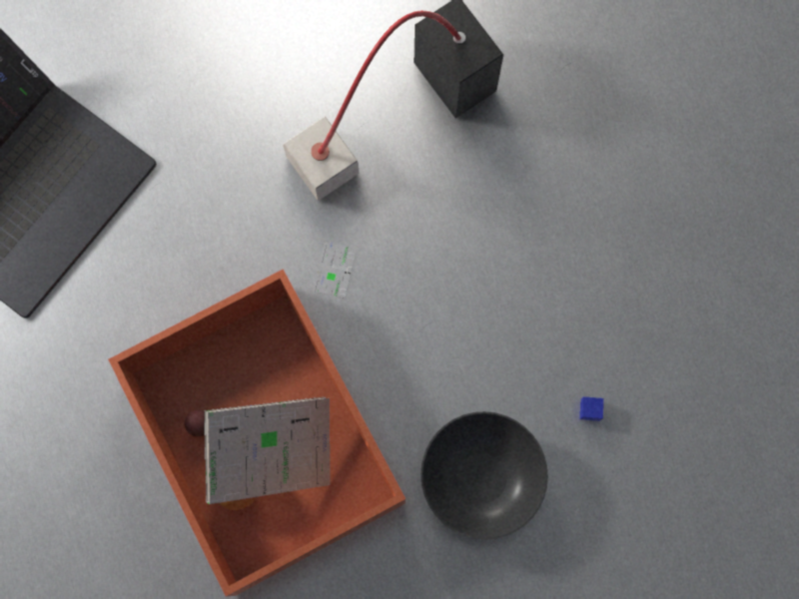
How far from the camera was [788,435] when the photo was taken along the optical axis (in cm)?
208.4

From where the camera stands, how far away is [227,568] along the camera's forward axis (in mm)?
2006

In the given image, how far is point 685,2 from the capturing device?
2243mm

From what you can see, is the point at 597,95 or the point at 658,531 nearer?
the point at 658,531

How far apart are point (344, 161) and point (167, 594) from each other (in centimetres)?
73.9

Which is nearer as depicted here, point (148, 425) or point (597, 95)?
point (148, 425)

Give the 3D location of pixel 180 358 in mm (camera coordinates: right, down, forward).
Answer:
(-354, 96, 2108)

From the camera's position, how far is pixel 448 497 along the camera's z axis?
205.0 cm

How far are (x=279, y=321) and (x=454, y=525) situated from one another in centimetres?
43.4

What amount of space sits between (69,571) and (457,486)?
0.621 metres

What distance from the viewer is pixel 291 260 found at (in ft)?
7.040

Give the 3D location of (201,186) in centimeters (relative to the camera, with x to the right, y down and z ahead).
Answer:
(-33.0, -18.9, 217.3)

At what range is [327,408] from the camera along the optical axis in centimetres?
203.3

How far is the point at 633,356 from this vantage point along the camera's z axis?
2.111m

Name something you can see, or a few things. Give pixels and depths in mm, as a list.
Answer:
- laptop [53,179]: 2162 mm
- ball [195,423]: 2043 mm

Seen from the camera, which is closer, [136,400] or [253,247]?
[136,400]

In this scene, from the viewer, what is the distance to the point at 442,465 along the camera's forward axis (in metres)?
2.058

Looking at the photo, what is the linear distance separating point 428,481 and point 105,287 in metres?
0.617
